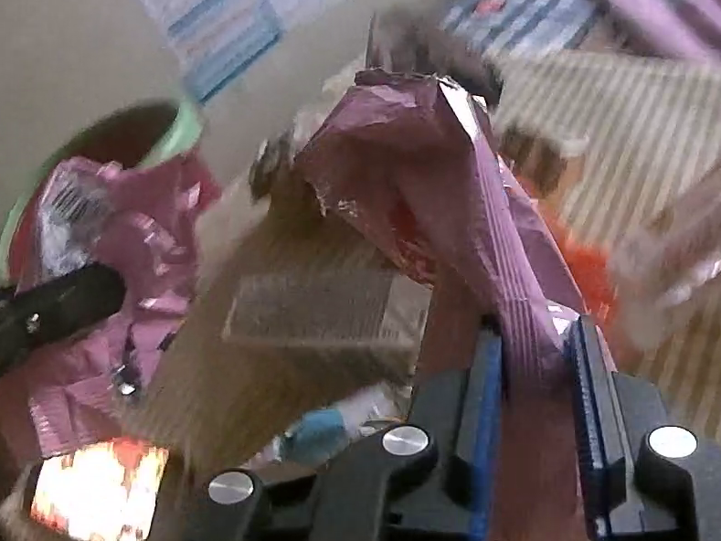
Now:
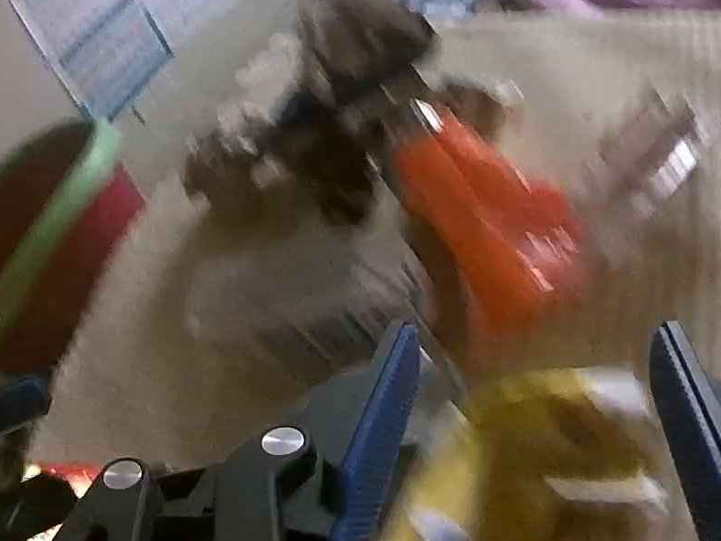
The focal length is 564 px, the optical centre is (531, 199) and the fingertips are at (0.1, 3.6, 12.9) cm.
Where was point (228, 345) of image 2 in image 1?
[260, 359]
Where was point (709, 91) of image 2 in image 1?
out of view
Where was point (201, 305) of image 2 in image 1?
[238, 315]
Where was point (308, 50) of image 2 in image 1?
[370, 74]
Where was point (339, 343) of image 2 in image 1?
[361, 377]
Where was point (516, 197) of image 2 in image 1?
[555, 261]
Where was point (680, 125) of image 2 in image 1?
out of view
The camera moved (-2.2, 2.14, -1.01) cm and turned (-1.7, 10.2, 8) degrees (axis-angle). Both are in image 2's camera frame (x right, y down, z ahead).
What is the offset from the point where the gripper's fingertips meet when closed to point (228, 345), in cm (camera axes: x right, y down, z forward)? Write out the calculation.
In image 1: (260, 359)
Lens distortion: too large to triangulate
Depth by eye: about 22.3 cm
Right of the camera: about -13.8 cm
Down from the camera: about 6.7 cm
Offset = (right, down, depth) - fingertips = (-13.8, 6.7, 22.3) - (0.1, 3.6, 12.9) = (-13.9, 3.1, 9.4) cm
Between the fingers? no
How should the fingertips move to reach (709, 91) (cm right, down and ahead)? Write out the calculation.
In image 1: out of view, so can't triangulate
Depth by eye: about 33.1 cm
Right of the camera: about 11.0 cm
Down from the camera: about -6.6 cm
Offset = (right, down, depth) - fingertips = (11.0, -6.6, 33.1) - (0.1, 3.6, 12.9) = (10.9, -10.2, 20.2) cm
Between the fingers? no
